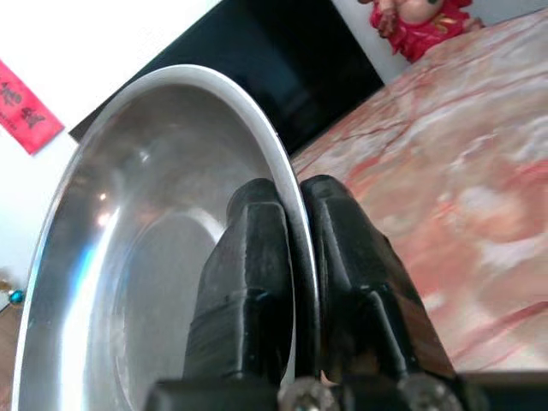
(1) Is pixel (148,182) nearer to the point the photo was taken from than pixel (428,255)?
Solution: yes
(2) Determine whether the plate at (129,240) is positioned at a distance of less than 40 cm from the camera.
Solution: yes
(3) How far back from the lens is pixel (195,163)? Use cm.
Solution: 14.8 cm
(4) What's the z-distance of pixel (388,126) from the camera? Use cm.
Solution: 67.7 cm
(5) What's the distance from my viewpoint to pixel (63,375)? Use cm.
Solution: 17.9 cm
